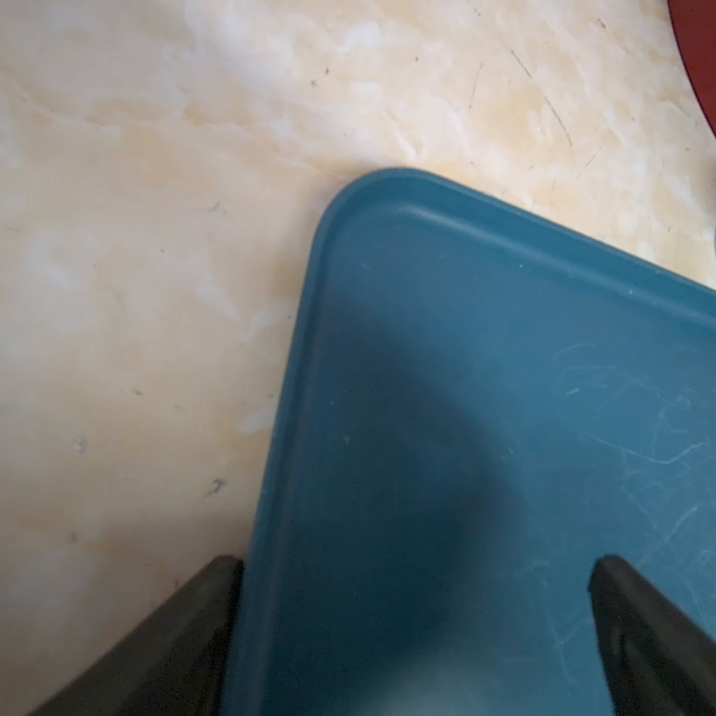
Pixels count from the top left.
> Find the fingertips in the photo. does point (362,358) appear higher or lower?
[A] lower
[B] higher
[B]
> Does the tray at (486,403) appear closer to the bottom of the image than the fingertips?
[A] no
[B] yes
[A]
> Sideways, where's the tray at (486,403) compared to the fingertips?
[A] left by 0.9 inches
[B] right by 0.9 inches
[B]
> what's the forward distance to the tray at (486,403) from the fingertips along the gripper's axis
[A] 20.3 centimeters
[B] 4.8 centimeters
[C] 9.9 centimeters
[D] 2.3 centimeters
[B]
